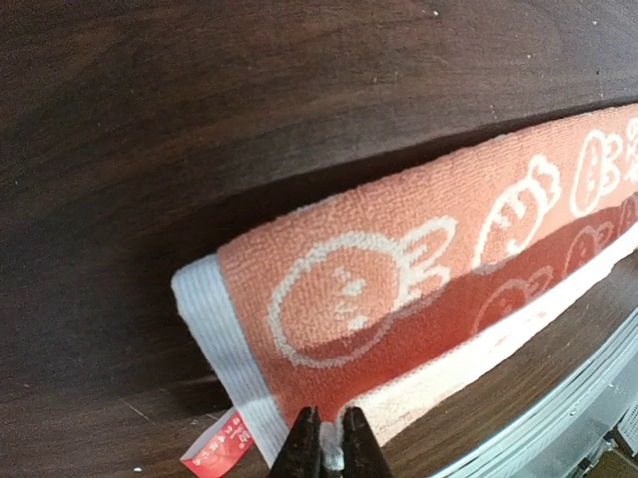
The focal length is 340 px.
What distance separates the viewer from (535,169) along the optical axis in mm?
123

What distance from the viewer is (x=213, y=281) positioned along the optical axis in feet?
0.294

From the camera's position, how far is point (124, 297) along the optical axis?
0.088 meters

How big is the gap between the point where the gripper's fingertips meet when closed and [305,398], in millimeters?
24

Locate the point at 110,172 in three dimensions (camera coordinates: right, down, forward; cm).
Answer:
(-5.9, -2.1, 7.6)

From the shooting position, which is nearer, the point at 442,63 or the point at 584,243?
the point at 442,63

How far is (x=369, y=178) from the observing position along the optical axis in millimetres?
104

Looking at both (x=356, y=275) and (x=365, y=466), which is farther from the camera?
(x=356, y=275)

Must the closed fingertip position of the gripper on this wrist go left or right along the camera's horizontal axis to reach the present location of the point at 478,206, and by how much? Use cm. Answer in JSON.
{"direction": "right", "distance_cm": 5.5}

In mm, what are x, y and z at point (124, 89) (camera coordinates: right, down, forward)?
(-53, -42, 70)

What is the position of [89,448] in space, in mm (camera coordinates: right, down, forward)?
(-98, 82, 98)

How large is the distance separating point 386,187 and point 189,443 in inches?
4.86

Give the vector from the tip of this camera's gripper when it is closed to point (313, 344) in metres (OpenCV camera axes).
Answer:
(-0.006, -0.021, 0.016)

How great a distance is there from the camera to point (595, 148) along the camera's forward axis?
139mm

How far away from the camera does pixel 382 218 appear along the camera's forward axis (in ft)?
0.331

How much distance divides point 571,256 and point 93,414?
0.249m

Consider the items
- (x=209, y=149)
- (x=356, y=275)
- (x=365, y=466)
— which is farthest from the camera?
(x=356, y=275)

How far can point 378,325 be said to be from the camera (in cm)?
11.9

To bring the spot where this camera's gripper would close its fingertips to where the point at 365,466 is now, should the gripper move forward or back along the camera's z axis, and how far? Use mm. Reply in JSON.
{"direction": "back", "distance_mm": 32}

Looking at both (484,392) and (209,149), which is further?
(484,392)

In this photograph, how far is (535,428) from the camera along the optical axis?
0.820 ft

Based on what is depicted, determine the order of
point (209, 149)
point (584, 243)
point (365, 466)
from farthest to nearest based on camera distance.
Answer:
point (584, 243) > point (209, 149) > point (365, 466)

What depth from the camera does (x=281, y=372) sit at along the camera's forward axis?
109 millimetres

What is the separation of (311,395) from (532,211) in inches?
4.83

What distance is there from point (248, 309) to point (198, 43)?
7.6 cm
